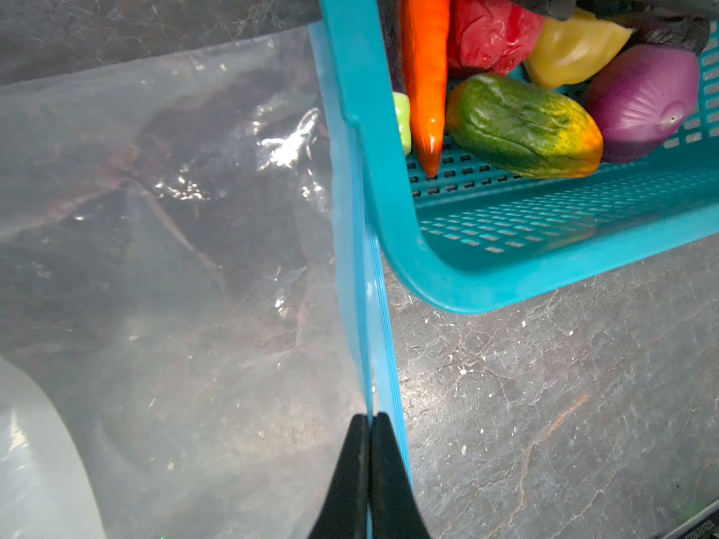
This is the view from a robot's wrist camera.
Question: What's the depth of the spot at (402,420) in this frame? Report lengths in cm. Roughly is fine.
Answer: 21

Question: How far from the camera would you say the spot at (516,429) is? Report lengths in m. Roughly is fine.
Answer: 0.24

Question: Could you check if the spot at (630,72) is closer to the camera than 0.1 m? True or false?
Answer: false

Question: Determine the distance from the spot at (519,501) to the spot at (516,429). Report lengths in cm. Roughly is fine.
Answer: 6

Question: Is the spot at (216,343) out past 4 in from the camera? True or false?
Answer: true

